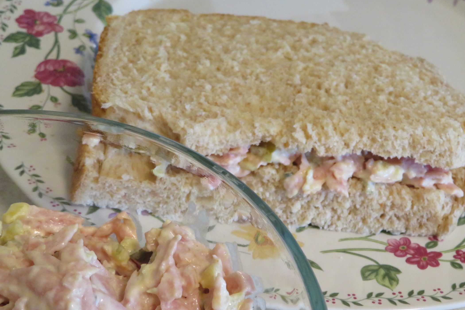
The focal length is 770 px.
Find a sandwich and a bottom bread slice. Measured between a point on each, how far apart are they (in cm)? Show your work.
Sandwich: at (281, 122), depth ≈ 23.1 cm
Bottom bread slice: at (267, 182), depth ≈ 23.8 cm
Difference across the image ≈ 1.8 cm
Depth difference = 23.8 − 23.1 = 0.7 cm
Total distance = √(difference across the image² + depth difference²) = √(1.8² + 0.7²) = 1.9 cm
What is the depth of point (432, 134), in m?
0.23
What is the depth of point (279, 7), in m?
0.30
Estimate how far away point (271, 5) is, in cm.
30.0
